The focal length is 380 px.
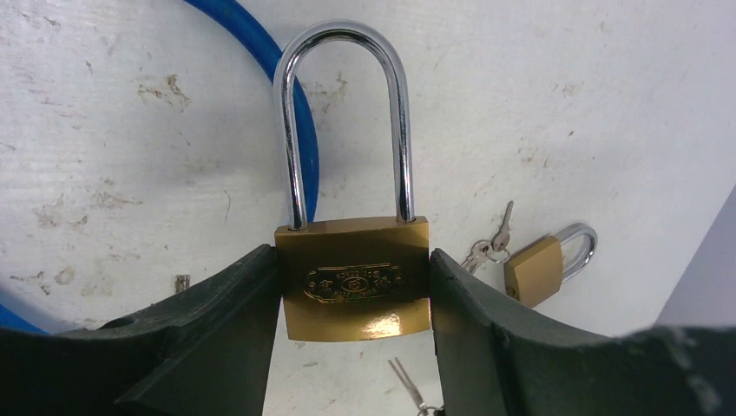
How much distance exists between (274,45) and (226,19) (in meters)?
0.02

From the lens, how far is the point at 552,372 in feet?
0.16

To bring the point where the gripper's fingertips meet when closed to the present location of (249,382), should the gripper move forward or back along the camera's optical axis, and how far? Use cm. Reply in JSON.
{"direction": "back", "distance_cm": 4.1}

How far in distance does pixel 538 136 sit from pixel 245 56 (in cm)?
20.7

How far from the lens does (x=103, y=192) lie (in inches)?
6.87

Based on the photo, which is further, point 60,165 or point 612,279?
point 612,279

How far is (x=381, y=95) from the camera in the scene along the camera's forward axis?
0.21 metres

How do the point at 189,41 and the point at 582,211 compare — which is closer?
the point at 189,41

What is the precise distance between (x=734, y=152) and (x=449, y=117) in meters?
0.38

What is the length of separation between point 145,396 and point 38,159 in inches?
6.00

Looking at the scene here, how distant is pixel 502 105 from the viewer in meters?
0.25

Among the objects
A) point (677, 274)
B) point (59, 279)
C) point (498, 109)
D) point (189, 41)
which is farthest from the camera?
point (677, 274)

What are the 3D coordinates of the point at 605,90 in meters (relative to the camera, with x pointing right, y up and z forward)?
(0.180, 0.092, 0.279)

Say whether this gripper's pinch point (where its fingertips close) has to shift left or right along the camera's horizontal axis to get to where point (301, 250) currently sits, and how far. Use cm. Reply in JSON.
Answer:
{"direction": "left", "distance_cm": 1.8}

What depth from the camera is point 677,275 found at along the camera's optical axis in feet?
1.59

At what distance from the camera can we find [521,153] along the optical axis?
0.895ft

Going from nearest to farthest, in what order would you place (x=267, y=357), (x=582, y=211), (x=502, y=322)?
(x=502, y=322)
(x=267, y=357)
(x=582, y=211)

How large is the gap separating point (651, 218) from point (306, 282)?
0.41m

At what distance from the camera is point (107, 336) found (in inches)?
2.12

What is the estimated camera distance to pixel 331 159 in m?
0.21

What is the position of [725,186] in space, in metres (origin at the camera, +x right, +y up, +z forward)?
(0.415, 0.030, 0.429)

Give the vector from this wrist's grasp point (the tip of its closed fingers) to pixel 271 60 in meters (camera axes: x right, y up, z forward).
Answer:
(-0.038, 0.086, 0.020)

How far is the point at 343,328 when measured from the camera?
145 mm

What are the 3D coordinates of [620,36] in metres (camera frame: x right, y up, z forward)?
(0.179, 0.124, 0.261)

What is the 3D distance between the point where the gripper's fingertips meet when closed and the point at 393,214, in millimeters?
104

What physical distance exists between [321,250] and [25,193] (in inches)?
5.40
